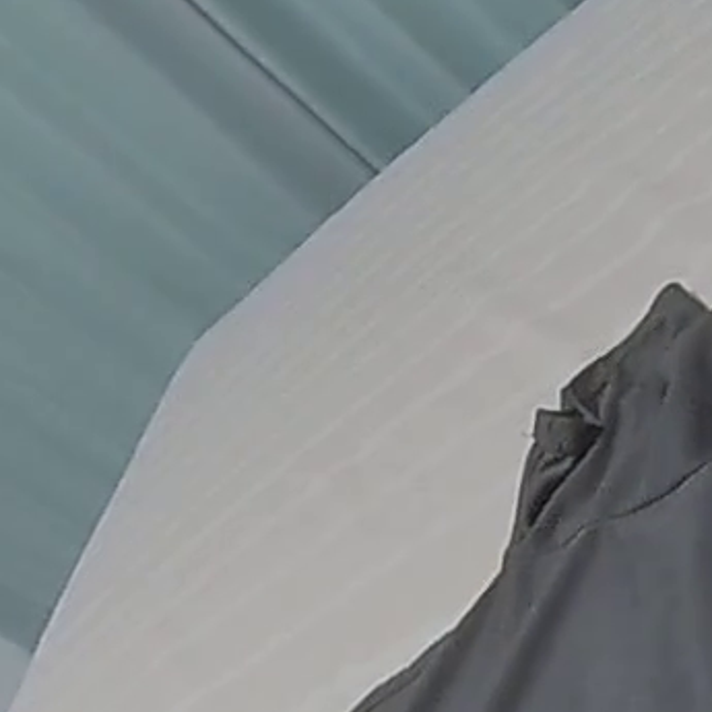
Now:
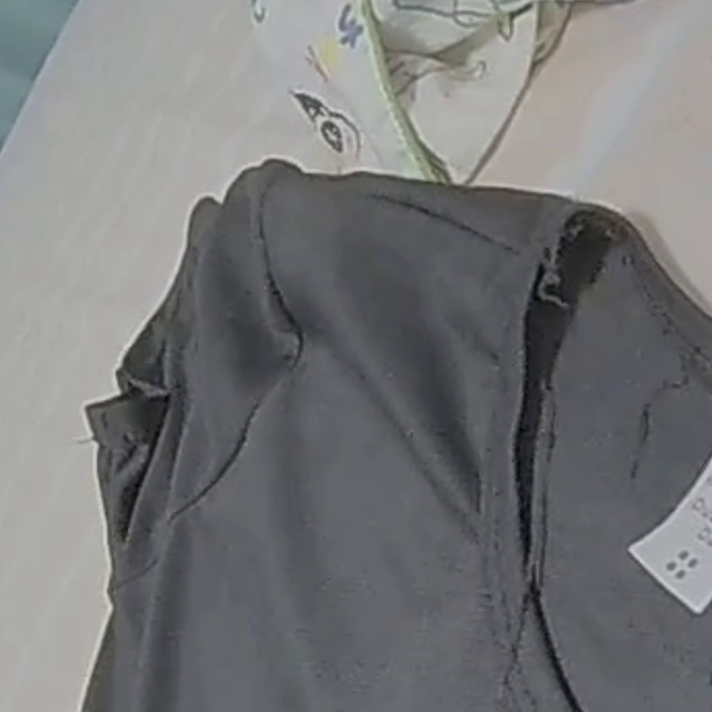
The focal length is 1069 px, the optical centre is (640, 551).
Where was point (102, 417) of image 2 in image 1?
[545, 422]
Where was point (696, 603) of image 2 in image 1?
out of view
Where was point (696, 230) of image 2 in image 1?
out of view
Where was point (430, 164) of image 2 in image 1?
out of view
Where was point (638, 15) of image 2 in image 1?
out of view
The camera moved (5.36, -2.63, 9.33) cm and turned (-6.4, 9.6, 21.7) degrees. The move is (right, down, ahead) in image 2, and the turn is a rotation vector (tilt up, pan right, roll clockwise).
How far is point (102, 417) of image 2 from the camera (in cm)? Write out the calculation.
Same point in image 1: (545, 422)
Lens distortion: too large to triangulate
Estimated depth ≈ 38.8 cm
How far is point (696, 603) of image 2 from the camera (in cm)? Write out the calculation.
Same point in image 1: out of view, so can't triangulate
Estimated depth ≈ 19.0 cm
